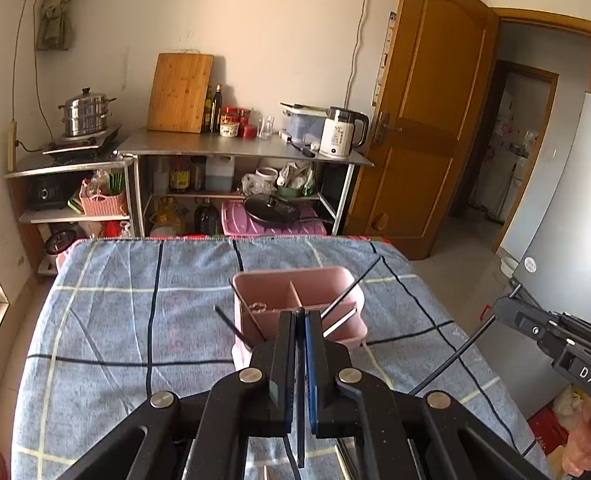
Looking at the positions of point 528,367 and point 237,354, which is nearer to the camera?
point 237,354

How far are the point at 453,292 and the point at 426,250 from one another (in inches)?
15.31

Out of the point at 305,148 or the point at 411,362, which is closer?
the point at 411,362

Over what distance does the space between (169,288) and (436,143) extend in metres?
1.64

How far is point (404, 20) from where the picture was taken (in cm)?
105.0

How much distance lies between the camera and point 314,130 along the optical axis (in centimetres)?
142.5

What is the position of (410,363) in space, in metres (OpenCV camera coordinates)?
(0.186, 0.200, 0.406)

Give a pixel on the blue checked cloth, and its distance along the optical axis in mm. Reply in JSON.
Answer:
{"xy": [119, 314], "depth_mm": 391}

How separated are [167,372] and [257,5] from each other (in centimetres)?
167.7

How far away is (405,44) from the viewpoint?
1.13m

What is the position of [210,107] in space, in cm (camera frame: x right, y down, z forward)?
(-46.2, -71.3, 137.8)

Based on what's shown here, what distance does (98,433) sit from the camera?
8.81 inches

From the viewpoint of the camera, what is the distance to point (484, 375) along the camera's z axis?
15.10 inches

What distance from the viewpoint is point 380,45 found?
1.43m

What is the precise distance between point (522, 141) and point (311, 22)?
3309mm

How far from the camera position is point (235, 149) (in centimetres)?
122.3

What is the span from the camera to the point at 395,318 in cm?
49.5

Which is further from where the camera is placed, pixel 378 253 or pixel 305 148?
pixel 305 148
